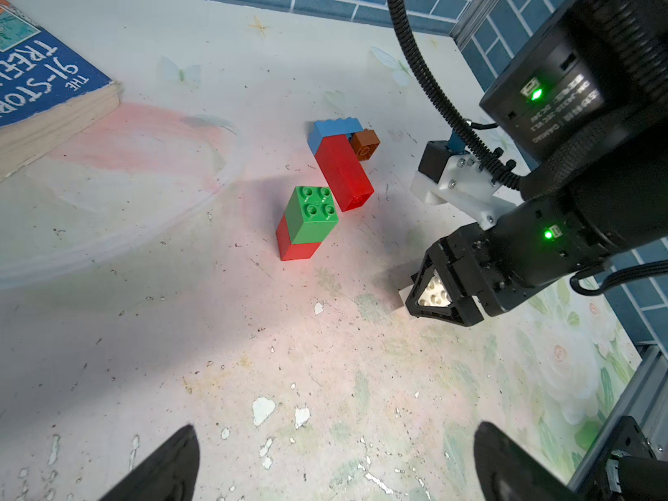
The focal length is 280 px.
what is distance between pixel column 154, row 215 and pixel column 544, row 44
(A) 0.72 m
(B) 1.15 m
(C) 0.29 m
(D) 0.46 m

(C)

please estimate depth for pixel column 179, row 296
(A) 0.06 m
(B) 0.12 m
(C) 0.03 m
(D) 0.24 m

(D)

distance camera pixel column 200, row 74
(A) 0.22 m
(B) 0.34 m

(B)

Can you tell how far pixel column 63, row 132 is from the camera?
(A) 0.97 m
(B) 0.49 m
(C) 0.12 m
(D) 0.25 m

(D)

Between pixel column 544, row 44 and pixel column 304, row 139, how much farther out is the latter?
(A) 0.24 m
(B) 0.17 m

(A)

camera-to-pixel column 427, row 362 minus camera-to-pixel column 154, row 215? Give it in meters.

0.05 m

